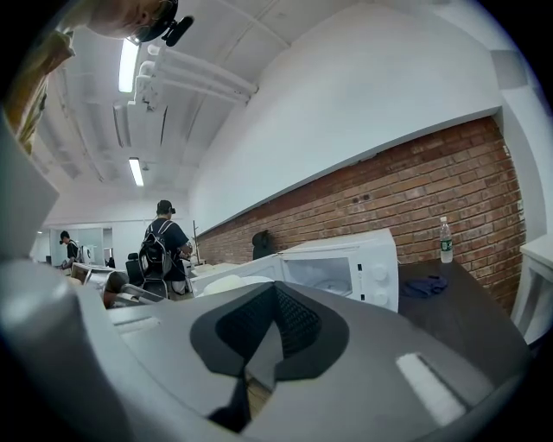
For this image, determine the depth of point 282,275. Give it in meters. 0.544 meters.
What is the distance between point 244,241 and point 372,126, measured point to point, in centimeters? About 174.2 centimeters.
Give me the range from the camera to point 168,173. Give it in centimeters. Around 283.8 centimeters.
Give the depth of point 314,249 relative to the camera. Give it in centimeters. About 47.1 centimeters from the camera.
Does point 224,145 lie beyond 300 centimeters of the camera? nope
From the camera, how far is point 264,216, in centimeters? Point 264,216 sits about 138.6 centimeters away.
